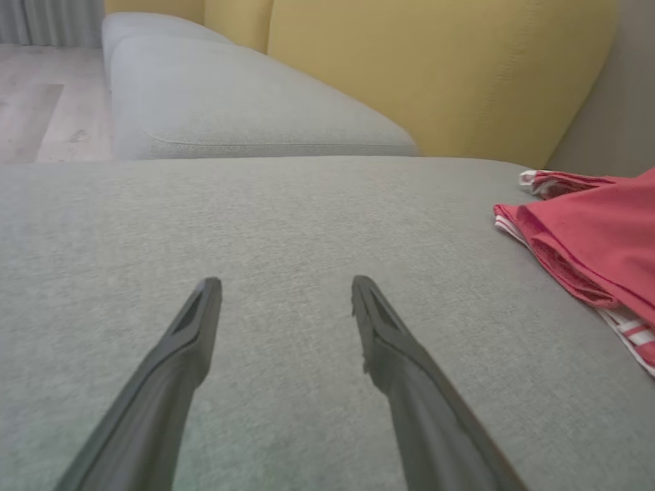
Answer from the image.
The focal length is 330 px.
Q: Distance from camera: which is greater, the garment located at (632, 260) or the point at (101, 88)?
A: the point at (101, 88)
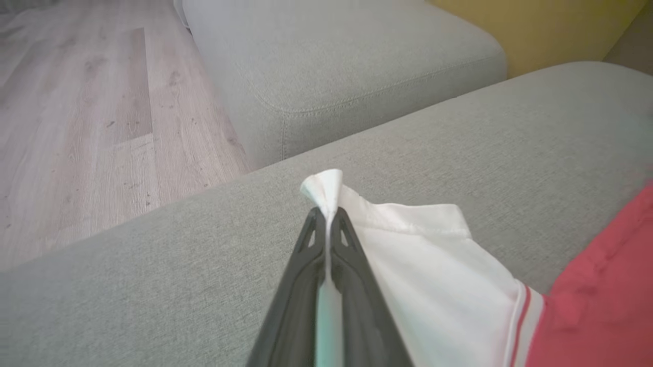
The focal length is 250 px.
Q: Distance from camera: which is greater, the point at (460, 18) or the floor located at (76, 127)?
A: the floor located at (76, 127)
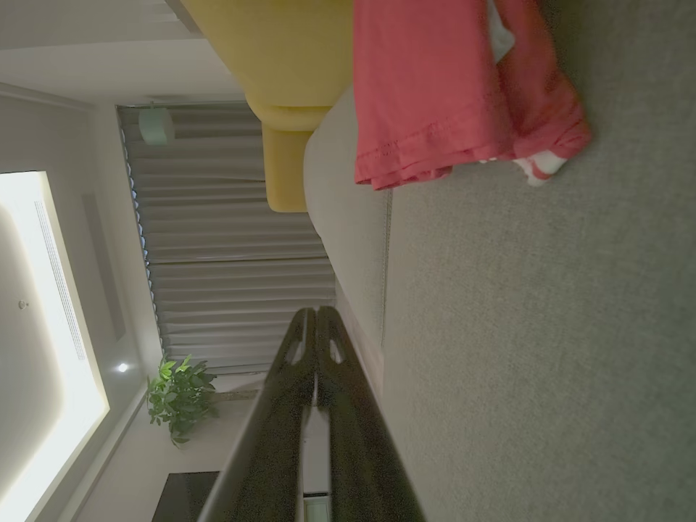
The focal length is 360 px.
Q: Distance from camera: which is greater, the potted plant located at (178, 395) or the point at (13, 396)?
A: the potted plant located at (178, 395)
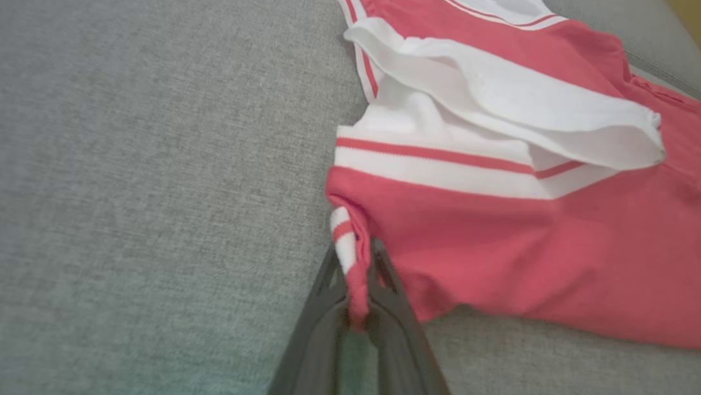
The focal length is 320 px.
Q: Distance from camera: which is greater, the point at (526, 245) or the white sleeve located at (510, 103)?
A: the white sleeve located at (510, 103)
